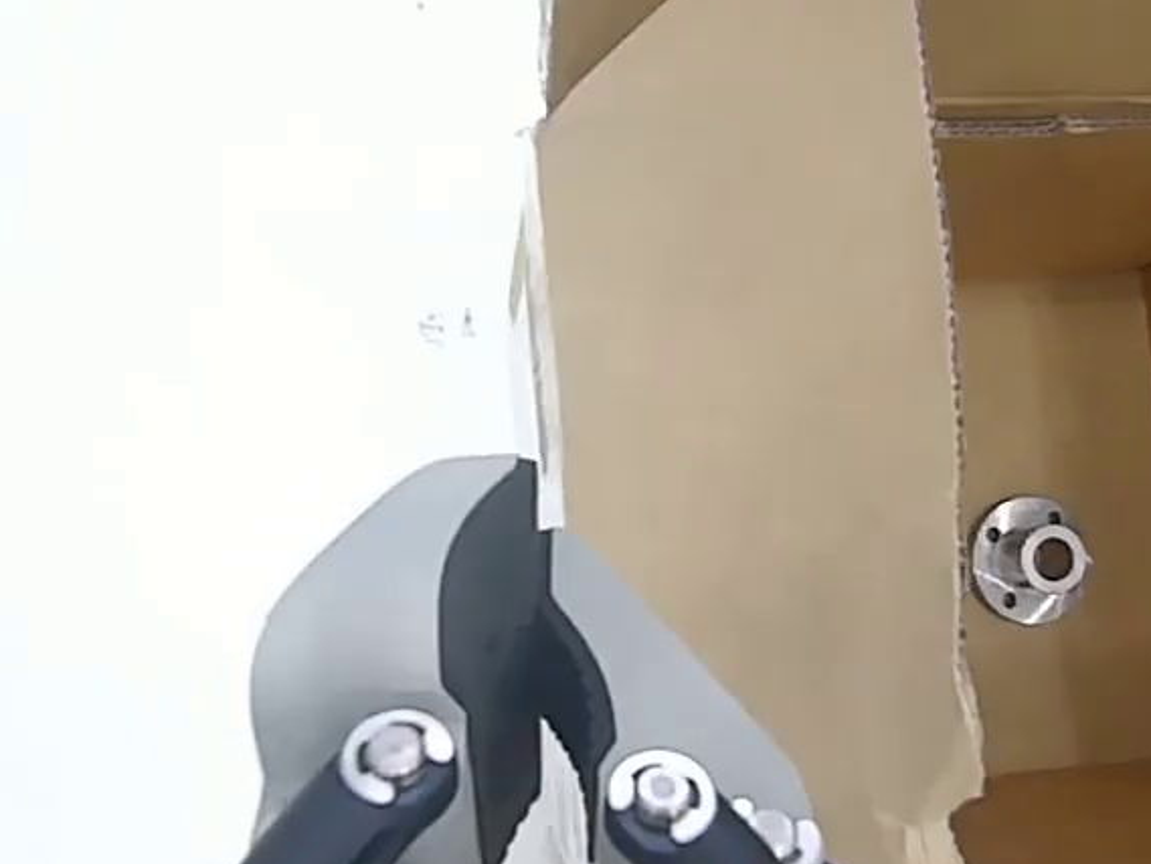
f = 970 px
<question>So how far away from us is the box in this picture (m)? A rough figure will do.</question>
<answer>0.19m</answer>
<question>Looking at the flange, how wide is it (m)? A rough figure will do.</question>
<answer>0.05m</answer>
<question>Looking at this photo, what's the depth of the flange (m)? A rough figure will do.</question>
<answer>0.41m</answer>
